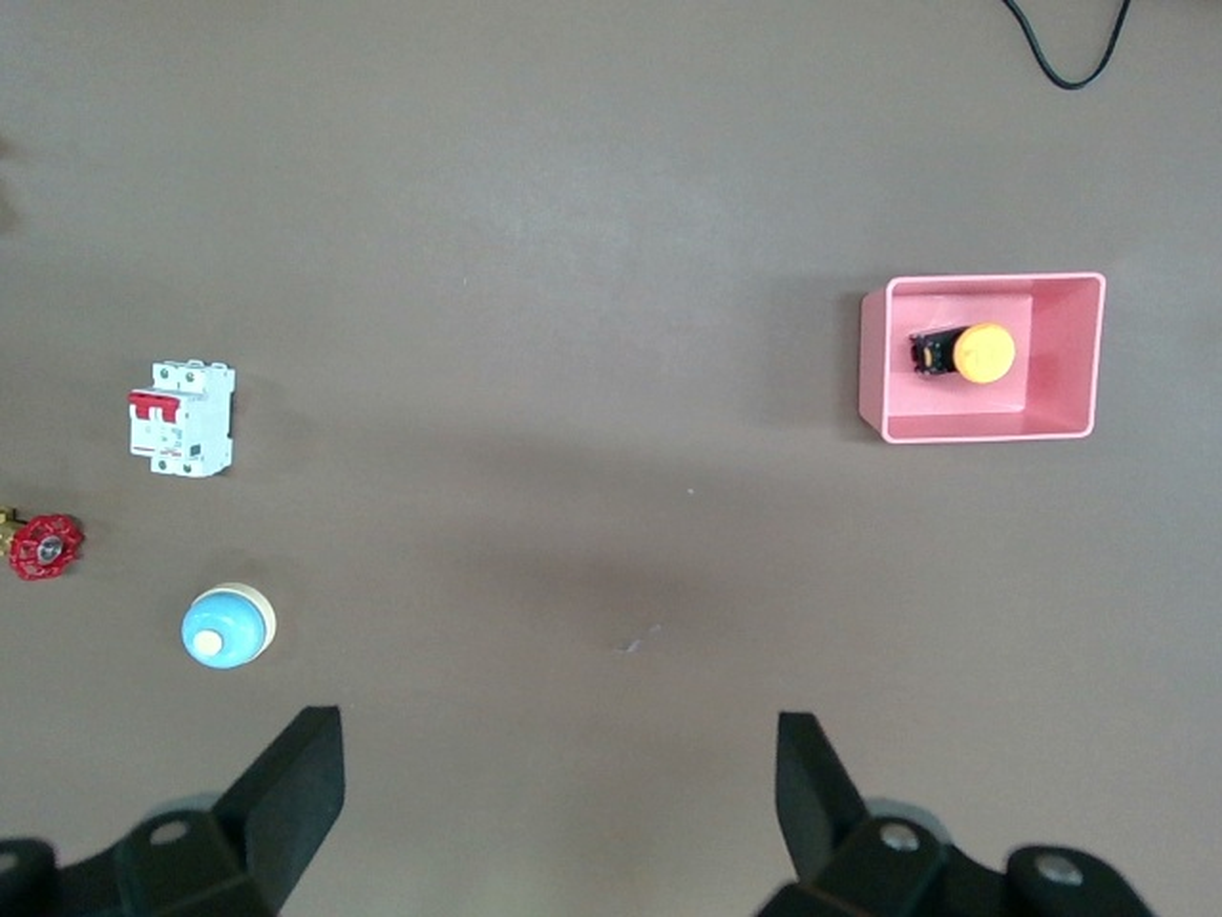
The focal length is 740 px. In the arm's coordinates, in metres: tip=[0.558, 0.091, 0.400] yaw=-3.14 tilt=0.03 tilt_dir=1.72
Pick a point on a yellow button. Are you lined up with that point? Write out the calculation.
Yellow button: at (986, 344)
Spot straight below the gripper: (593, 459)
Gap right in the picture ~ 0.254 m
Gap up in the picture ~ 0.086 m
Picture right, in the arm's axes = (cos(yaw), sin(yaw)) = (cos(-3.14), sin(-3.14)) = (-1.000, -0.002)
Picture up, in the arm's axes = (-sin(yaw), cos(yaw)) = (0.002, -1.000)
Move = gap right * picture right + gap up * picture up = 0.254 * (-1.000, -0.002) + 0.086 * (0.002, -1.000) = (-0.254, -0.087) m
Goal = tip + move = (0.558, 0.091) + (-0.254, -0.087) = (0.304, 0.004) m
Length of the move = sqrt((-0.254)**2 + (-0.087)**2) = 0.268 m
Lined up (within 0.02 m)? 0.268 >= 0.02, so no
